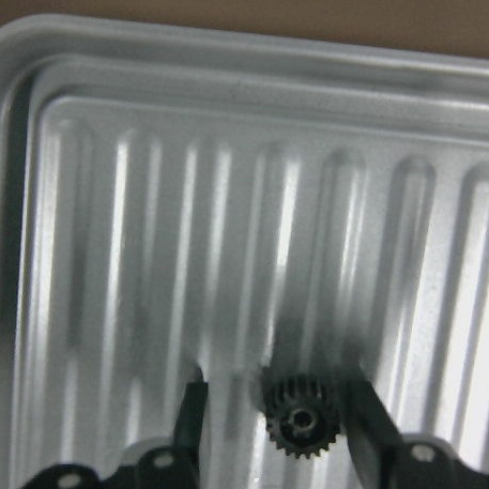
The distance between the camera and the small black bearing gear at [301, 414] comes out to 145 mm.
The span of the small black bearing gear at [301, 414] from edge to edge is 20 mm.
